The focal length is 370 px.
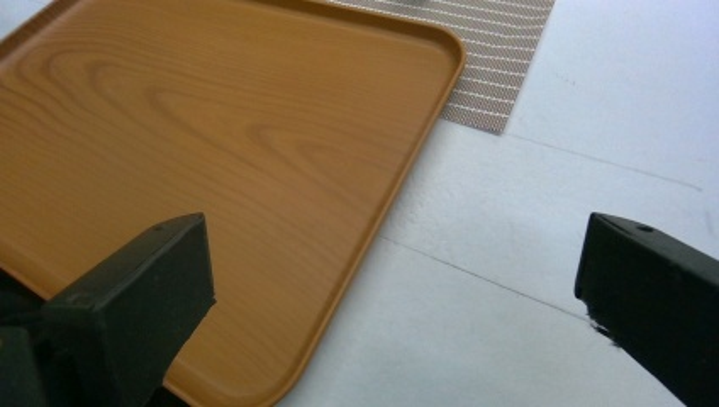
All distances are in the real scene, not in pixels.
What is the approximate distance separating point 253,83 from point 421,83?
120 millimetres

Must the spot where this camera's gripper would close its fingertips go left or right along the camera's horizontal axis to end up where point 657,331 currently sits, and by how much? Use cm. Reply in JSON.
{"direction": "right", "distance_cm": 4.9}

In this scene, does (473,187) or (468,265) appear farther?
(473,187)

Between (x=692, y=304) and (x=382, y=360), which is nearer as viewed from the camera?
(x=692, y=304)

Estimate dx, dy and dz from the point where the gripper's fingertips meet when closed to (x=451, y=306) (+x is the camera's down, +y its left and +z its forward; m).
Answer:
(0.043, -0.036, 0.065)

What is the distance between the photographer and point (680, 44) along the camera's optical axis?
0.240m

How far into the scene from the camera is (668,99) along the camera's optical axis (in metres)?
0.222

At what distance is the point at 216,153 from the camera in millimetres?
238

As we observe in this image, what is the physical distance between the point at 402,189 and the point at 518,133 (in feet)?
0.263

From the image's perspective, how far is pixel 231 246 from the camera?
0.668 ft

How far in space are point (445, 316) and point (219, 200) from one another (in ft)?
0.468

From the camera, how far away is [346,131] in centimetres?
23.4

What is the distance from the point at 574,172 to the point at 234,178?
0.198 metres

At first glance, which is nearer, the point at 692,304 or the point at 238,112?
the point at 692,304

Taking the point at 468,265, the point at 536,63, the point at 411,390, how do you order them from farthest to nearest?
the point at 536,63 > the point at 468,265 > the point at 411,390

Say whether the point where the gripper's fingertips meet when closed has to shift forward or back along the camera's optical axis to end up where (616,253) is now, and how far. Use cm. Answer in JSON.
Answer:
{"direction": "back", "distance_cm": 3.3}

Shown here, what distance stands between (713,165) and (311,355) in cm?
23.2

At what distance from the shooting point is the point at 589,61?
9.59 inches

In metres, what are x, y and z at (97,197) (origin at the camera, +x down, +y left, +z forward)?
(-0.003, 0.166, 0.233)

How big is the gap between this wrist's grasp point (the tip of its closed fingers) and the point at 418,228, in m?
0.090

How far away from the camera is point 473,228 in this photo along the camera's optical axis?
0.642 feet

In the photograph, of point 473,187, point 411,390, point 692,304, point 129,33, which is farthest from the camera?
point 129,33

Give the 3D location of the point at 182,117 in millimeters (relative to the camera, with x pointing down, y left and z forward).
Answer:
(-60, 124, 258)

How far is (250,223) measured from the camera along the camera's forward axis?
0.209m

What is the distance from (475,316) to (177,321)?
0.138 metres

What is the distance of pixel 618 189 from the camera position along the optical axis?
0.647 ft

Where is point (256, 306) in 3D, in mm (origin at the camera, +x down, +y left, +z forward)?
(52, 51, 185)
